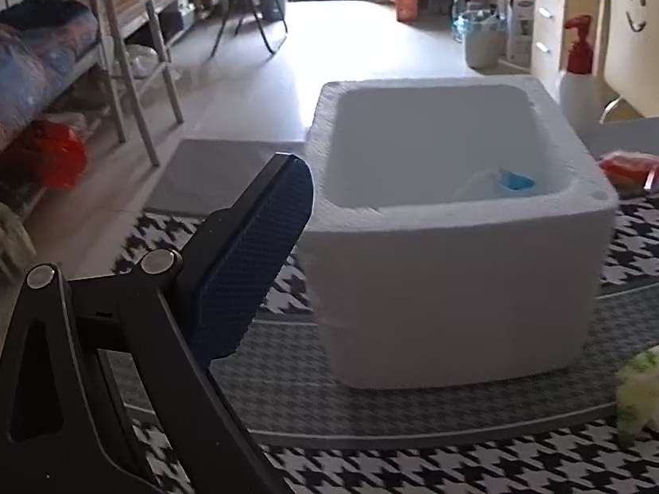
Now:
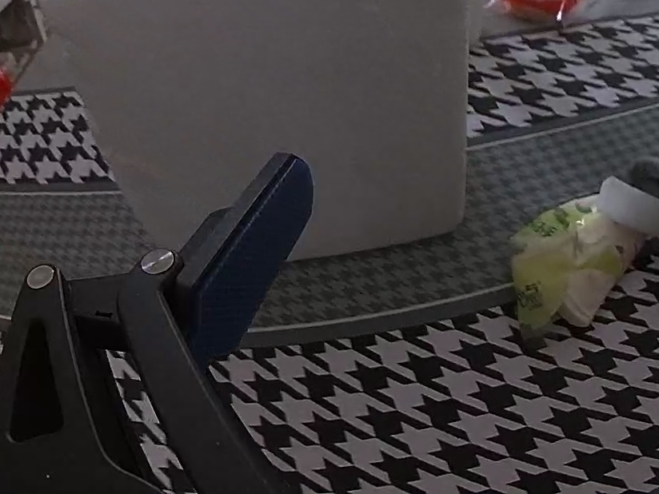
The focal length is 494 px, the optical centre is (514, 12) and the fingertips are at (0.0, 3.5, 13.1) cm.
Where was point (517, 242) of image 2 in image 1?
[621, 376]
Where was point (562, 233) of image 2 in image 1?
[652, 370]
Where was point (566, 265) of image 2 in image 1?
[654, 392]
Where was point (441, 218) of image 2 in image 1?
[563, 358]
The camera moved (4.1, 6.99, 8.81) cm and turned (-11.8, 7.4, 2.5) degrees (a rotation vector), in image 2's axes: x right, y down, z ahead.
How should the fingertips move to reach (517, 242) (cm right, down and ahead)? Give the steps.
In image 1: (621, 376)
Lens distortion: too large to triangulate
Depth ≈ 21.6 cm
Right of the camera ≈ 0.2 cm
Down from the camera ≈ 10.9 cm
Offset = (right, down, depth) − fingertips = (0.2, 10.9, 21.6) − (0.0, 3.5, 13.1) = (0.2, 7.4, 8.5) cm
If I closed now, would that point be between the fingertips? no
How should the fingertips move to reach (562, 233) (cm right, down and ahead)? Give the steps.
In image 1: (652, 370)
Lens distortion: too large to triangulate
Depth ≈ 21.9 cm
Right of the camera ≈ 2.3 cm
Down from the camera ≈ 10.6 cm
Offset = (right, down, depth) − fingertips = (2.3, 10.6, 21.9) − (0.0, 3.5, 13.1) = (2.3, 7.1, 8.8) cm
If I closed now, would that point be between the fingertips? no
